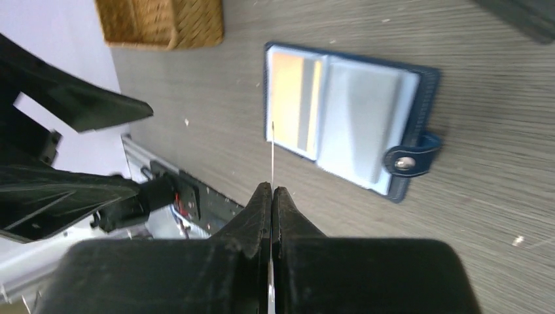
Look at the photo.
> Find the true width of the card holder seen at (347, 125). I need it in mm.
99 millimeters
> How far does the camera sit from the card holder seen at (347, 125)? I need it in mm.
227 millimeters
